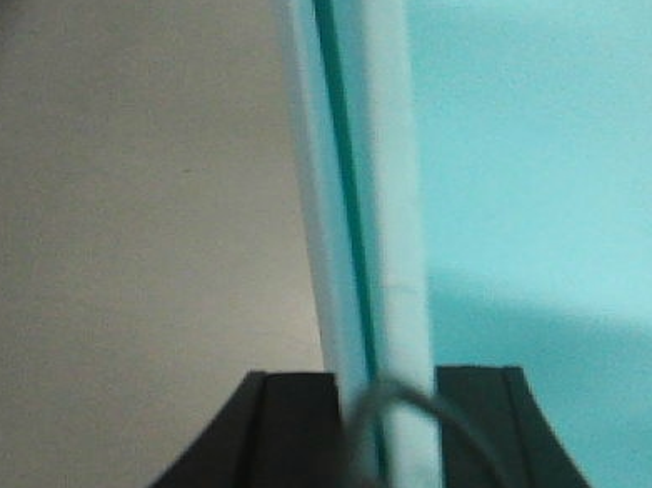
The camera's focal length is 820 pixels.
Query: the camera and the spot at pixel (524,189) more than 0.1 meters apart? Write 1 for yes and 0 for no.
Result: 1
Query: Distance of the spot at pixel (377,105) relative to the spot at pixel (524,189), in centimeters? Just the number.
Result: 11.9
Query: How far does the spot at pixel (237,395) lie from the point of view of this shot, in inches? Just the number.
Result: 4.0
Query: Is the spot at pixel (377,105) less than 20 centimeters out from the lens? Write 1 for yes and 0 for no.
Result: 1
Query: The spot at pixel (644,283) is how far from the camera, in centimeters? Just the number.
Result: 20.3
